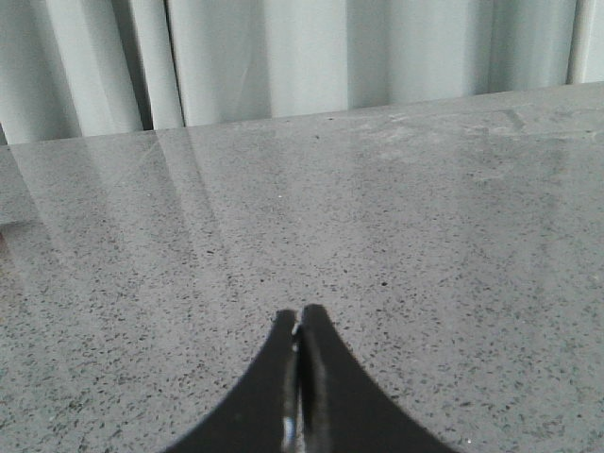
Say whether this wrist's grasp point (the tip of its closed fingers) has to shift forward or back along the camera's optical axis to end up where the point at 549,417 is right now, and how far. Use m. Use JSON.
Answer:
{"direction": "forward", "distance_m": 0.066}

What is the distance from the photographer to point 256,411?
0.231ft

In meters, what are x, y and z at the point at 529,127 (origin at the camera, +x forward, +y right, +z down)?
(0.494, 0.244, -0.092)

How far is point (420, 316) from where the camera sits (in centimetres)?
24.4

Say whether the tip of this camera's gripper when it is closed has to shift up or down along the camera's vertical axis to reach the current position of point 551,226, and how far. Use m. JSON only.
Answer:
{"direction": "up", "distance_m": 0.025}

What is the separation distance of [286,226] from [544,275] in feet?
0.567

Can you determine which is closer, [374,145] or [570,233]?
[570,233]

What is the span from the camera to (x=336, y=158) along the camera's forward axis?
477 mm

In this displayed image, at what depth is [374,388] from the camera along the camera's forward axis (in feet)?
0.254

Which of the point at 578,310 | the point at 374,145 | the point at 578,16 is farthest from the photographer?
the point at 578,16

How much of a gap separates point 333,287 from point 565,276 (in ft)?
0.423

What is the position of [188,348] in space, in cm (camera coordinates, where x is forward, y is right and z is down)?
(24.1, -5.7, 6.9)

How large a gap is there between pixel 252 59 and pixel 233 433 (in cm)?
62.0

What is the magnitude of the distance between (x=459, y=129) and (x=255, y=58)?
0.289 meters

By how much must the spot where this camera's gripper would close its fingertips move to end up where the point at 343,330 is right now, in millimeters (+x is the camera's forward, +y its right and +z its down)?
(124, 20, 28)

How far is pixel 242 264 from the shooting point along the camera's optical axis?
1.012 ft

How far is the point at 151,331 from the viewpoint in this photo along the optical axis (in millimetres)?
256

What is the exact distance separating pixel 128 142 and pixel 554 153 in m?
0.489

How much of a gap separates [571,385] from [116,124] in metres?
0.614

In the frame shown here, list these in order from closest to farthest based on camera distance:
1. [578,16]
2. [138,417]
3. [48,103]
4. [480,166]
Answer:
1. [138,417]
2. [480,166]
3. [578,16]
4. [48,103]

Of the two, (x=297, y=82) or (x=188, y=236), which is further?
(x=297, y=82)

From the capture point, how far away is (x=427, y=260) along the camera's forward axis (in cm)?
29.0

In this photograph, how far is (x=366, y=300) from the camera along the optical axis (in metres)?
0.261

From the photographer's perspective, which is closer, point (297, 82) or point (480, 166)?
point (480, 166)

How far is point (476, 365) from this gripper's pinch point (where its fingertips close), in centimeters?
12.6

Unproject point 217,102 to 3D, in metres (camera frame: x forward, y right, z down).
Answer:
(0.644, -0.113, -0.157)

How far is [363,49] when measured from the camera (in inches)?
24.47
